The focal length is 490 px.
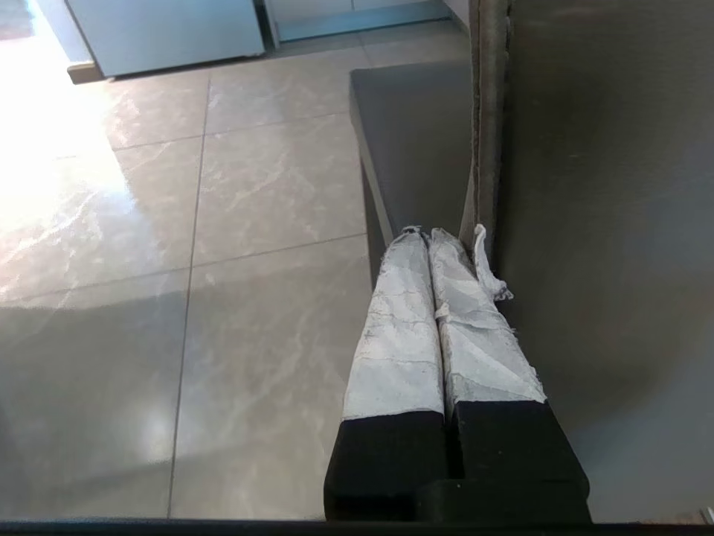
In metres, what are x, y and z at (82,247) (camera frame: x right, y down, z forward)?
(-0.715, -0.053, 1.302)

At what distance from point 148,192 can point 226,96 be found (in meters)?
0.596

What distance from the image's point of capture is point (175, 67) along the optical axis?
203.9 centimetres

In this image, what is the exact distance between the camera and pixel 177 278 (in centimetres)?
118.7

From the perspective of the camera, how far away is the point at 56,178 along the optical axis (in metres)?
1.555

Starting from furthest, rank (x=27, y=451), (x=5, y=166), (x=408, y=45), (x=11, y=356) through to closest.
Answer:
(x=408, y=45)
(x=5, y=166)
(x=11, y=356)
(x=27, y=451)

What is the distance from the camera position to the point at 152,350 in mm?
1041

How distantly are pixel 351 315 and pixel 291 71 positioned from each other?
1.293 metres

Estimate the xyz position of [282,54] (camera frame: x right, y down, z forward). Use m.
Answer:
(-0.311, -0.905, 2.076)

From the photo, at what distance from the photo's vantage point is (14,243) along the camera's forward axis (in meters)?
1.343

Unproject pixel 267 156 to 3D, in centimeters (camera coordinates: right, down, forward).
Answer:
(-27.8, -34.8, 153.4)

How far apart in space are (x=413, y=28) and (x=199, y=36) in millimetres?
907

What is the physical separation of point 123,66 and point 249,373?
5.297ft

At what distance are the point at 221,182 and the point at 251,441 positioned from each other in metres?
0.846

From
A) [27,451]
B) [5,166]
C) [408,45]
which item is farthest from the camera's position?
[408,45]

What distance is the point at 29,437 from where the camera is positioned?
927mm

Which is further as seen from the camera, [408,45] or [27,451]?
[408,45]

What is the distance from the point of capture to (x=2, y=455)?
90.7 centimetres

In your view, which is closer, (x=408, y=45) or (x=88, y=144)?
(x=88, y=144)

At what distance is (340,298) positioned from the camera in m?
1.093

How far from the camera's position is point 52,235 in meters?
1.350

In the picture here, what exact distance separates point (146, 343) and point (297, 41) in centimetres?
161.4
